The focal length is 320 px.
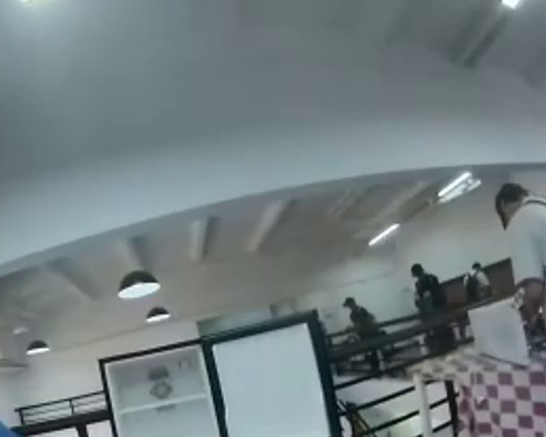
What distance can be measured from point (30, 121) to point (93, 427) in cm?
242.3

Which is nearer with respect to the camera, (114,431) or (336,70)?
(114,431)

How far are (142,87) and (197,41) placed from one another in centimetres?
59.8

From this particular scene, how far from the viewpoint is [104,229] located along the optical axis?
1.97 metres

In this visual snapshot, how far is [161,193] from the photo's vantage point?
2.19 meters

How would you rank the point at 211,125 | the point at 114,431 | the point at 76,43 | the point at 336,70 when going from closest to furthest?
the point at 114,431 → the point at 76,43 → the point at 211,125 → the point at 336,70

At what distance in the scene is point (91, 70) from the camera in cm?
221.4

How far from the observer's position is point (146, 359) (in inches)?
41.19

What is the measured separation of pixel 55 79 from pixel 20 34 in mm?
445

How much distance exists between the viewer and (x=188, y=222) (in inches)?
89.82

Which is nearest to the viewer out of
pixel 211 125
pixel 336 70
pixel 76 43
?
pixel 76 43

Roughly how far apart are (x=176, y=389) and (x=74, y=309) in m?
3.66

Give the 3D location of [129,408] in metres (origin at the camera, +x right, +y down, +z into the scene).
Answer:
(-0.511, 0.713, 0.970)

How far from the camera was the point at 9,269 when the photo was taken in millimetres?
1731

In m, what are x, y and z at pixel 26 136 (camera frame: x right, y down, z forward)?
(-1.873, -0.808, 2.118)

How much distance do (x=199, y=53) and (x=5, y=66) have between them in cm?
154.2

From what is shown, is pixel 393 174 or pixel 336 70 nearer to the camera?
pixel 393 174

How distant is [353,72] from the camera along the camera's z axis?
326.9 cm

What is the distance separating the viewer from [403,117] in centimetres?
314.1

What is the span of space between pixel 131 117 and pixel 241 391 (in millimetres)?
2293

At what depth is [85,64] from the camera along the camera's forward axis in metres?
2.15

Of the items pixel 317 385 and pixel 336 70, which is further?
pixel 336 70

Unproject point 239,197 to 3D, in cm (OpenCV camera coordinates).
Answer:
(-22.7, -14.9, 230.1)
